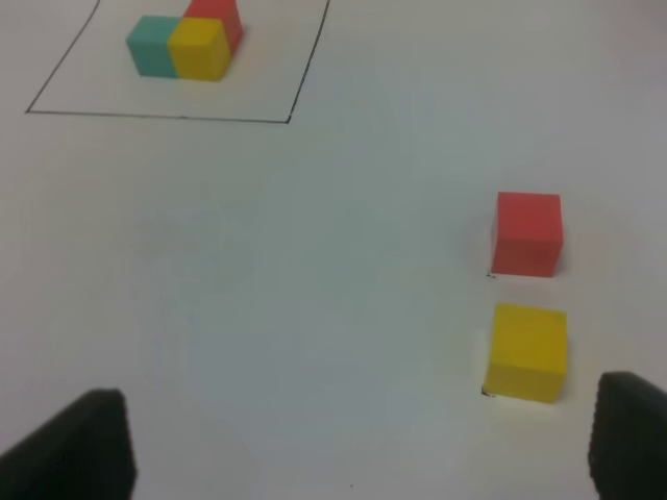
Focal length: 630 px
- gripper opening for the red cube @ (527, 233): 4.2 centimetres
- line length the yellow cube @ (527, 352) to the template @ (187, 42): 40.4 centimetres
